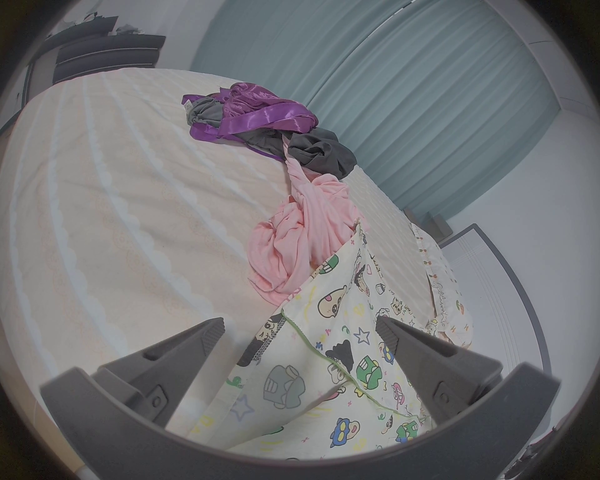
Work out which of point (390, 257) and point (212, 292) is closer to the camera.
point (212, 292)

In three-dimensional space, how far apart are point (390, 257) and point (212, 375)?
~50.5 centimetres

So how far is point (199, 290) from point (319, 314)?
~13.3 centimetres

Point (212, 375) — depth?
~10.0 centimetres

